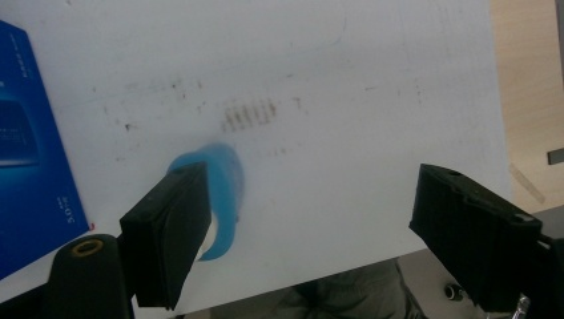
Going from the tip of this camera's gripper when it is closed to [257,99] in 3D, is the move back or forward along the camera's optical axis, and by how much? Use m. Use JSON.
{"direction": "forward", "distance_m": 0.252}

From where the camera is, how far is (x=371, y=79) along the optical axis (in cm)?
37.6

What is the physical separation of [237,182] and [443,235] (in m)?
0.309

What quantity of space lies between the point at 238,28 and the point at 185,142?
156mm

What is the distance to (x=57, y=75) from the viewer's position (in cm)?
34.2

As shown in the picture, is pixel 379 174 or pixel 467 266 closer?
pixel 467 266

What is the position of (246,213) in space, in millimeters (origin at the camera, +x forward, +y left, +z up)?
(379, 47, -70)

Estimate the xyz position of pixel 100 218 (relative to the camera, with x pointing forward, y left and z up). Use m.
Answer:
(0.363, 0.230, -0.075)

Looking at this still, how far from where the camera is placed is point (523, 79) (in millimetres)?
417

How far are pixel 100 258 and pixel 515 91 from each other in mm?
534

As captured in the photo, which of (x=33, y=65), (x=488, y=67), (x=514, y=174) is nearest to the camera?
(x=33, y=65)

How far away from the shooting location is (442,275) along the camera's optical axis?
3.765ft

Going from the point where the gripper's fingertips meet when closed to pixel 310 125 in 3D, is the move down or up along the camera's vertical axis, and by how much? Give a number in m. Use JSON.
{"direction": "up", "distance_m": 0.052}

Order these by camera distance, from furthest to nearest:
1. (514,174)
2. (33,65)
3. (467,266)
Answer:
(514,174), (33,65), (467,266)

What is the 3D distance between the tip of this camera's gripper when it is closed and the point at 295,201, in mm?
275

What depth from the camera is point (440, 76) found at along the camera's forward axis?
1.260ft

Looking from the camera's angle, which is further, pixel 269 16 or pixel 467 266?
pixel 269 16

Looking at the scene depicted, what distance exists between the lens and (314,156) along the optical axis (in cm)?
38.0

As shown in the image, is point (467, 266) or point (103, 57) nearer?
point (467, 266)

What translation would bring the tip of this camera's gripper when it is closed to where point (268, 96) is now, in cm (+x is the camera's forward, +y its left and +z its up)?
(25.3, 2.8, 8.8)

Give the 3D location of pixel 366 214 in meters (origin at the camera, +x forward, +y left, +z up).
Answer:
(0.395, -0.115, -0.075)

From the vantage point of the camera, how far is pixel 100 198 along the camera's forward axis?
36.1cm

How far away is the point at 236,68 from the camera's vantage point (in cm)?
35.9

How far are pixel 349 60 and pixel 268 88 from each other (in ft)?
0.363

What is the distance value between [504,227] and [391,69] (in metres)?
0.352

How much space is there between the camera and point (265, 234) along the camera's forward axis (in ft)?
1.263

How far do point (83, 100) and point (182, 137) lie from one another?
125 millimetres
